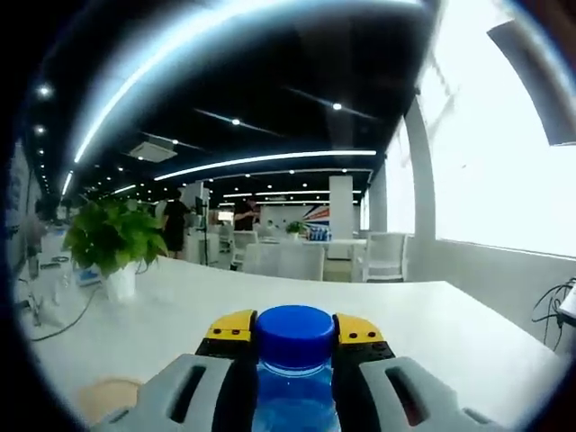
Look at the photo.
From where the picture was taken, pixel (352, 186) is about 4.86 m away.
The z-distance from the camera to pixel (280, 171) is 4.78 m.
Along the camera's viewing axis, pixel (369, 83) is 1.93 m out.
